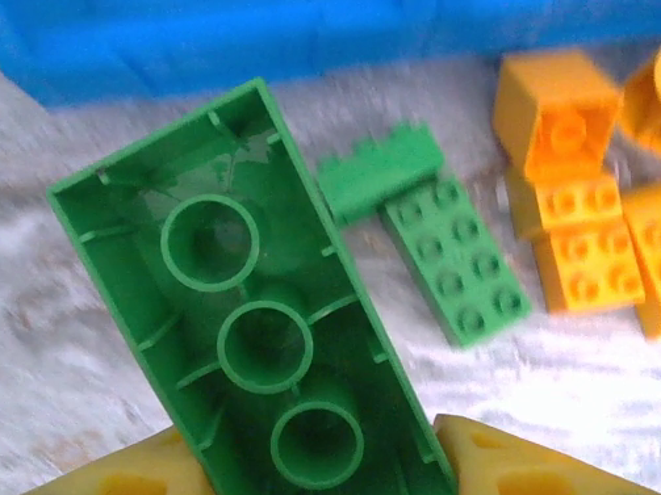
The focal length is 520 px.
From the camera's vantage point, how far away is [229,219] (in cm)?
9.0

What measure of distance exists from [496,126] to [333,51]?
0.081 meters

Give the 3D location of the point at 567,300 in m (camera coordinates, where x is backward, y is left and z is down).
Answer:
(-0.199, -0.092, 0.020)

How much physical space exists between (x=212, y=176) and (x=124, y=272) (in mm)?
23

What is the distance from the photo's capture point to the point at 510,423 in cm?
20.9

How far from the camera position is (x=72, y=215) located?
0.253 feet

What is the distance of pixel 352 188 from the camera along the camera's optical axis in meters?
0.193

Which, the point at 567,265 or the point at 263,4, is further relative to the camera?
the point at 567,265

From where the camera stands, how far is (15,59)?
17.1 cm

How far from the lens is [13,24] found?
0.166 metres

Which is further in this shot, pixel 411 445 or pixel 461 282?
pixel 461 282

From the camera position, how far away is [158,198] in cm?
9.3

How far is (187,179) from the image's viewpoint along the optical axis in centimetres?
9.3

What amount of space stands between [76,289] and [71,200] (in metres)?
0.156

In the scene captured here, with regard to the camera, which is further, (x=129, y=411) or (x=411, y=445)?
(x=129, y=411)

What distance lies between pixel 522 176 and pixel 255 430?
0.525ft

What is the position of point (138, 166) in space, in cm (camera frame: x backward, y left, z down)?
(-8.4, 3.1, -1.3)

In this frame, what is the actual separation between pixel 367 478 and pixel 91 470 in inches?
1.77

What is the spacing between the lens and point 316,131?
9.07 inches

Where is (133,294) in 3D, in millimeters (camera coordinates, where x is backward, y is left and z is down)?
(-82, 32, 8)

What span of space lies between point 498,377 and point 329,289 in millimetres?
147

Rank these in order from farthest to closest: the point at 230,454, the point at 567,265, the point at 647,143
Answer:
the point at 647,143 → the point at 567,265 → the point at 230,454

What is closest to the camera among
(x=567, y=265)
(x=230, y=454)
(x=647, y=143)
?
(x=230, y=454)
